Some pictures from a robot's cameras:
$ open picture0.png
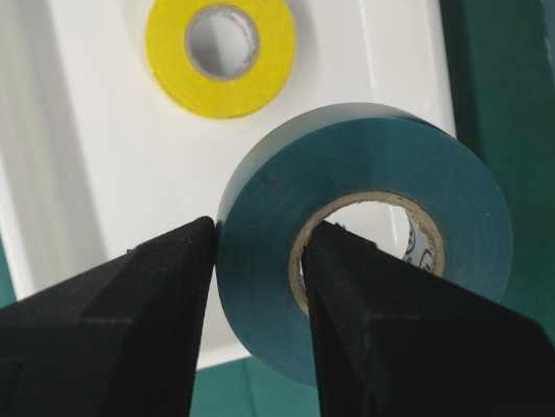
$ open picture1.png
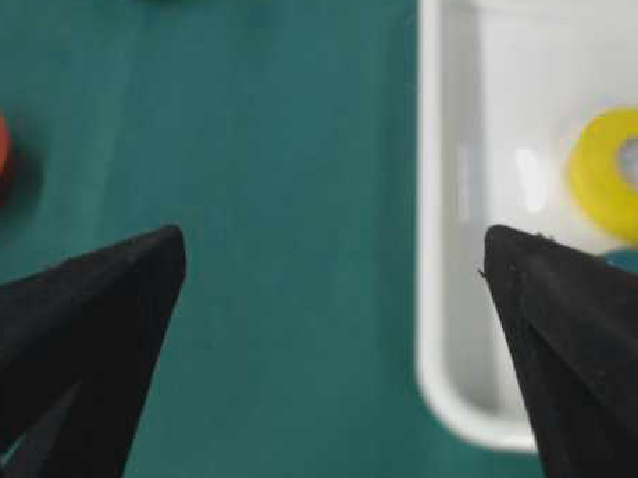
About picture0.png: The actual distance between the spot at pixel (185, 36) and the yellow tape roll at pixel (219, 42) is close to 2.0 centimetres.
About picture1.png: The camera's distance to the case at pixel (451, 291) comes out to 38.3 centimetres.
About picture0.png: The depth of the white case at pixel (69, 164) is 33.8 centimetres.
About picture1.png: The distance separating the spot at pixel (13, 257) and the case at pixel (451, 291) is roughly 18.9 centimetres.
